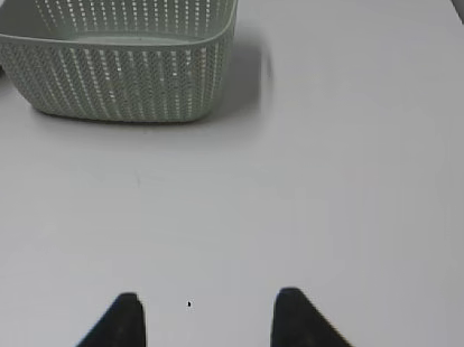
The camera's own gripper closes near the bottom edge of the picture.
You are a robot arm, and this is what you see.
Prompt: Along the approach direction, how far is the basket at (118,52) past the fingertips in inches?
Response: 13 inches.

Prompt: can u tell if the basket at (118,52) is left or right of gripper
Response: Left.

